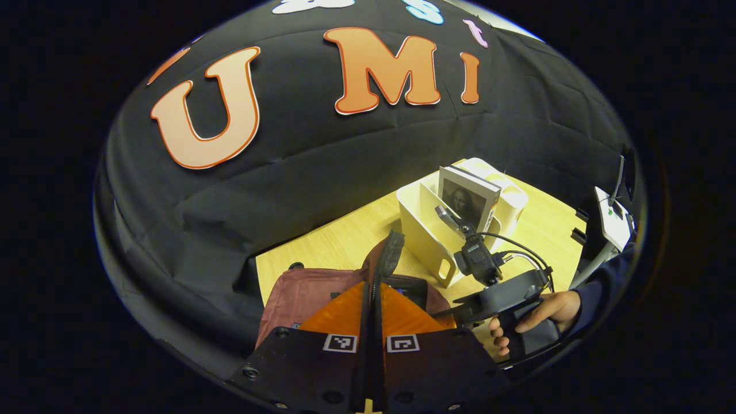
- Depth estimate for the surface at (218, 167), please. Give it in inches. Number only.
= 12.7
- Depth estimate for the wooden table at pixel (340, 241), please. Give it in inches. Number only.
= 23.8
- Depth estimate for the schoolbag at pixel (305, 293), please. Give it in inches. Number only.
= 14.3
